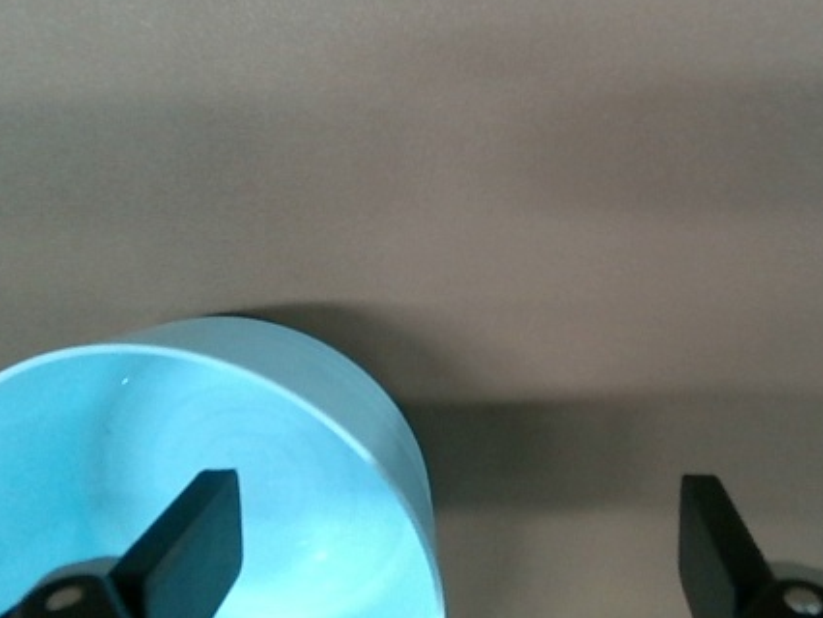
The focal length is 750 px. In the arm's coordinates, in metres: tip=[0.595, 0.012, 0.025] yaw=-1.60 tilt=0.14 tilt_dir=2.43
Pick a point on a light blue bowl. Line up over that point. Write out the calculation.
Light blue bowl: pixel (58, 458)
Where the gripper would land: (483, 427)
Error right in the image ~ -0.108 m
Error up in the image ~ -0.005 m
Image right, in the arm's axes = (cos(yaw), sin(yaw)) = (cos(-1.60), sin(-1.60)) = (-0.029, -1.000)
Image up, in the arm's axes = (-sin(yaw), cos(yaw)) = (1.000, -0.029)
Move = error right * image right + error up * image up = -0.108 * (-0.029, -1.000) + (-0.005) * (1.000, -0.029) = (-0.002, 0.108) m
Goal = tip + move = (0.595, 0.012) + (-0.002, 0.108) = (0.593, 0.120) m
Distance to move = sqrt((-0.002)**2 + 0.108**2) = 0.108 m
Lined up before the move (within 0.02 m)? 0.108 >= 0.02, so no
